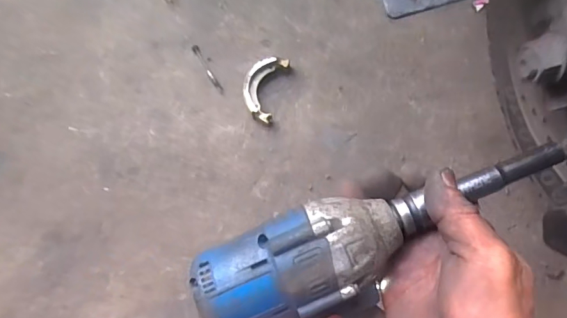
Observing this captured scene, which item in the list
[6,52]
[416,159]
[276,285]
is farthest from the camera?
[6,52]

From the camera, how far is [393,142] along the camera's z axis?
1.501 feet

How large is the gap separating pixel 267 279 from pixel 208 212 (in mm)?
219

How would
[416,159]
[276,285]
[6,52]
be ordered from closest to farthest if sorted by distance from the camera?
[276,285]
[416,159]
[6,52]

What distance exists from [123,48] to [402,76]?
30.1cm

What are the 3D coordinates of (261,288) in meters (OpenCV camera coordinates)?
(-0.012, 0.069, 0.236)

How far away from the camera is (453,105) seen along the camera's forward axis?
468mm

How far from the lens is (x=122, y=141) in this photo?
468mm

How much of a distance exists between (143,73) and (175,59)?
3.6 centimetres

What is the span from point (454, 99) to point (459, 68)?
39 millimetres

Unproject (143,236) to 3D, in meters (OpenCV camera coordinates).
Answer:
(-0.135, 0.076, 0.439)

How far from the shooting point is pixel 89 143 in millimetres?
467

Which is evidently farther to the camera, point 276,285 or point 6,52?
point 6,52

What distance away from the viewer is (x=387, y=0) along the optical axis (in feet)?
0.728

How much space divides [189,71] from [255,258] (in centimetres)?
29.5

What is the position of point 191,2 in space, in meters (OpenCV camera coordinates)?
(-0.101, -0.173, 0.507)

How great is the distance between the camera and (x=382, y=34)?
19.25 inches

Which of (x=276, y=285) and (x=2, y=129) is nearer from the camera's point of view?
(x=276, y=285)

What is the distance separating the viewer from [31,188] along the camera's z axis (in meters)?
0.453

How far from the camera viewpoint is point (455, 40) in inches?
19.28

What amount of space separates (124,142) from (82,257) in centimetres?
12.0

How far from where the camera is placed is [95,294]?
433mm

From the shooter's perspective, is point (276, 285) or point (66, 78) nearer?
point (276, 285)
